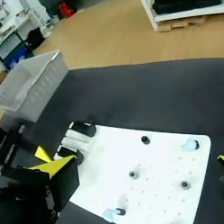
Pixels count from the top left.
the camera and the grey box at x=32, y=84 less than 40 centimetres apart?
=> No.
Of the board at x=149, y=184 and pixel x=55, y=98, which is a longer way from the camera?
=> Pixel x=55, y=98.
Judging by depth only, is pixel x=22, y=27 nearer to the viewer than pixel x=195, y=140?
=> No.
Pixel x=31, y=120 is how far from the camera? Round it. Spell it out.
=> Fifty-five centimetres.
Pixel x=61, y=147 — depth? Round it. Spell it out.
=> Thirty-seven centimetres.
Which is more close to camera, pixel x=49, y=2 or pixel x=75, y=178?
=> Pixel x=75, y=178.
